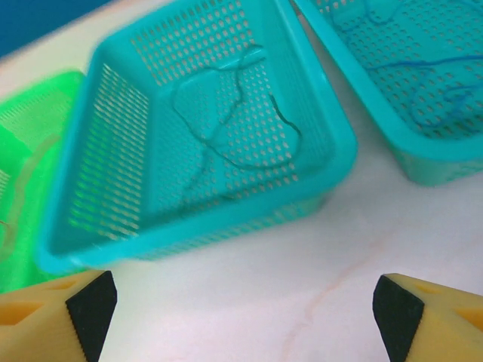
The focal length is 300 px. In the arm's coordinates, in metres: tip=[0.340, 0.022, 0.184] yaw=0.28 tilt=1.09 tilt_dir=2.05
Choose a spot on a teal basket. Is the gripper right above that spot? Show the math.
Teal basket: pixel (210, 133)
Where the gripper would land: (322, 339)
Error right in the picture: about -0.107 m
Error up in the picture: about 0.238 m
Picture right, in the arm's axes = (cos(yaw), sin(yaw)) = (cos(0.28), sin(0.28)) = (0.961, 0.276)
Picture up, in the arm's axes = (-sin(yaw), cos(yaw)) = (-0.276, 0.961)
Move = error right * picture right + error up * picture up = -0.107 * (0.961, 0.276) + 0.238 * (-0.276, 0.961) = (-0.169, 0.199) m
Goal = tip + move = (0.340, 0.022) + (-0.169, 0.199) = (0.171, 0.221) m
Length of the move = sqrt((-0.169)^2 + 0.199^2) = 0.261 m
Lined up (within 0.02 m)? 0.261 >= 0.02, so no
